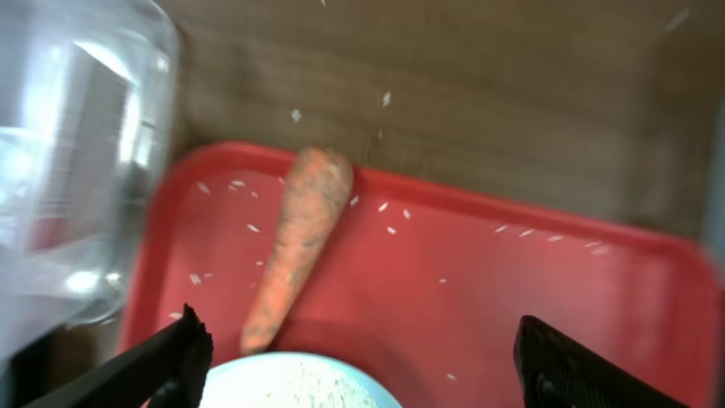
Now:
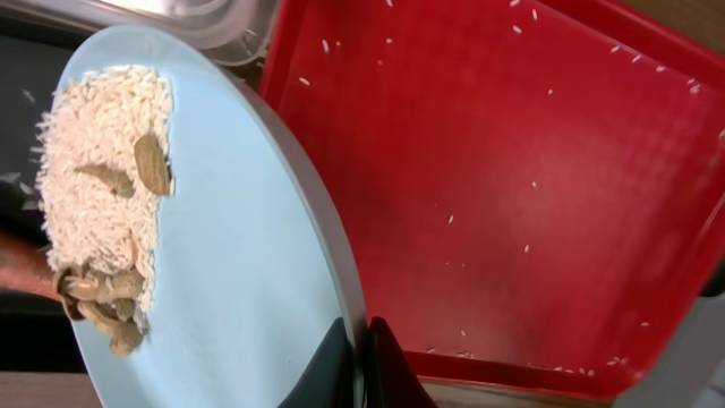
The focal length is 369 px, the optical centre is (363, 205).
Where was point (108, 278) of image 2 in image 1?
out of view
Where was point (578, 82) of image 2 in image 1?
[467, 266]
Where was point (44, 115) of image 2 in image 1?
out of view
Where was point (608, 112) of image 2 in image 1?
[510, 288]
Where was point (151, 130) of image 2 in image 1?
out of view
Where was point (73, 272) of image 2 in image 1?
out of view
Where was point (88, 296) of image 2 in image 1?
out of view
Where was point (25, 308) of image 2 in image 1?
out of view
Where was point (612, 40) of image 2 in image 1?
[491, 223]
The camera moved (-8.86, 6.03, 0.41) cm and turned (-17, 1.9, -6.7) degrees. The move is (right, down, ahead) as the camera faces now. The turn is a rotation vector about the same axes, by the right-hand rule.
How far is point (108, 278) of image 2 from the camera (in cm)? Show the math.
Same point in image 1: out of view, so can't triangulate
Estimated depth ≈ 16.1 cm
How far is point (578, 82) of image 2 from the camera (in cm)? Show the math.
Same point in image 1: (467, 266)
Lens distortion: small
With the camera's turn undone = (467, 266) rotated by (17, -1.9, 6.7) degrees = (452, 167)
Shift in x = 452 - 578 = -126 px
Pixels from centre = 452 - 363 = 89 px
Depth = (focal length * move right - pixels from centre * move ahead) / shift = (369 * (-8.86) - 89 * 0.41) / (-126) = (-3269.34 - 36.49) / (-126) = -3305.83 / (-126) = 26.2 cm
